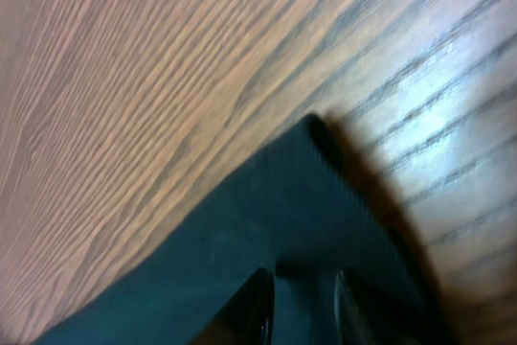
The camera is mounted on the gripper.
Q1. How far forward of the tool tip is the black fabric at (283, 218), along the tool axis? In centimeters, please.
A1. ~1.6 cm

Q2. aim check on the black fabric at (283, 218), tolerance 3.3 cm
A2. Yes

